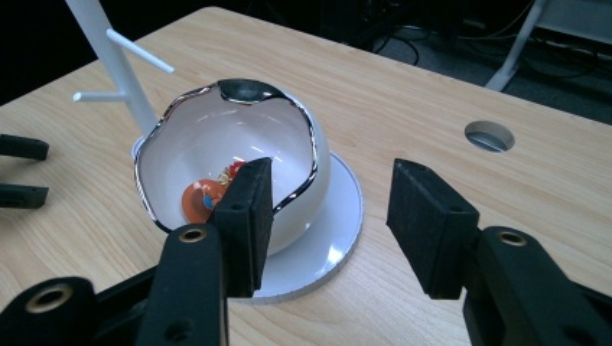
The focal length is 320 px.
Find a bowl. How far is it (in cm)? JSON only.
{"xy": [233, 123], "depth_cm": 26.6}
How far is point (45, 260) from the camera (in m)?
0.269
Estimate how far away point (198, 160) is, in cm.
26.3
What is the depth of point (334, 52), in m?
0.459
